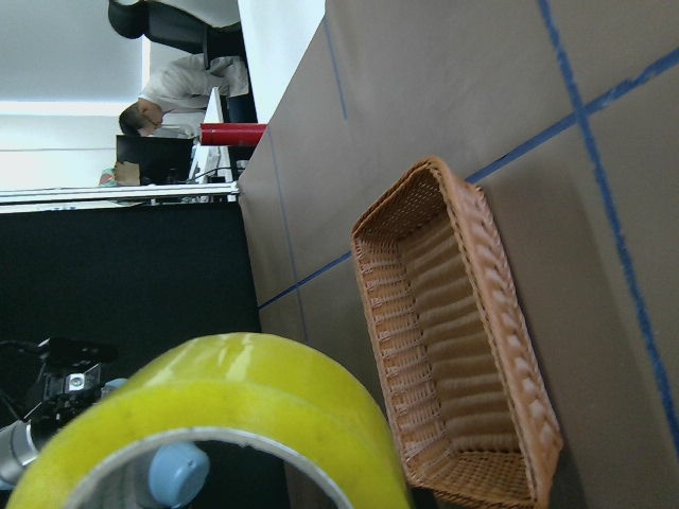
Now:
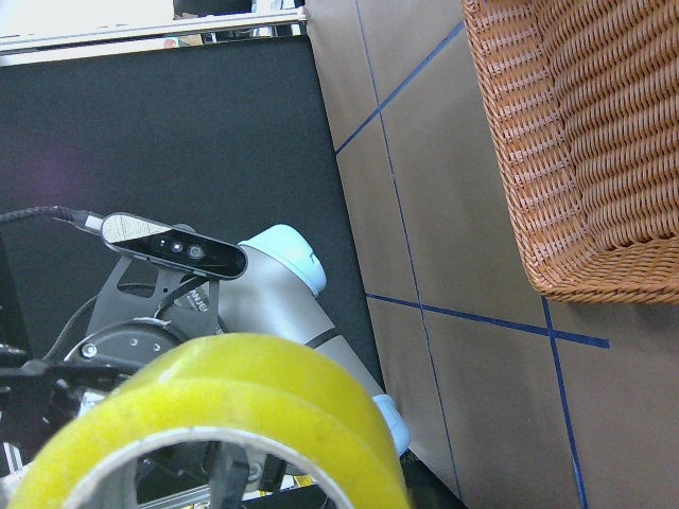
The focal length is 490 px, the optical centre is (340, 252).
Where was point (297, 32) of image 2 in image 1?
[230, 199]
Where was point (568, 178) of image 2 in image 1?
[430, 390]
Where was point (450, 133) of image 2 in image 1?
[351, 324]
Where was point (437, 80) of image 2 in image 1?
[341, 281]
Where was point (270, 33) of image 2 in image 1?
[206, 200]
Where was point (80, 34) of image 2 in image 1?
[26, 194]
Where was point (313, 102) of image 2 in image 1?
[241, 261]
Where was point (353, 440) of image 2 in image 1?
moved
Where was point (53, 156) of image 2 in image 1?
out of view
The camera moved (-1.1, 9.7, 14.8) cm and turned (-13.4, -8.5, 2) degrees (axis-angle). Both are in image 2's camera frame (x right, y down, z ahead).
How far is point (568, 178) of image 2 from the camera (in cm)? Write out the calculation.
In image 1: (430, 390)
Lens distortion: small
Without the rotation = (430, 390) rotated by (13.4, 8.5, -2) degrees = (506, 270)
Disparity in y = 270 - 178 = 92 px
Pixels from centre = 270 - 252 = 18 px
Depth = (focal length * move down - pixels from centre * move ahead) / disparity = (490 * 9.7 - 18 * 14.8) / 92 = (4753 - 266.4) / 92 = 4486.6 / 92 = 48.8 cm
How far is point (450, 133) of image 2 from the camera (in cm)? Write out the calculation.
In image 1: (351, 324)
Lens distortion: small
Without the rotation = (351, 324) rotated by (13.4, 8.5, -2) degrees = (425, 207)
Disparity in y = 207 - 133 = 74 px
Pixels from centre = 207 - 252 = -45 px
Depth = (focal length * move down - pixels from centre * move ahead) / disparity = (490 * 9.7 - (-45) * 14.8) / 74 = (4753 - (-666)) / 74 = 5419 / 74 = 73.2 cm
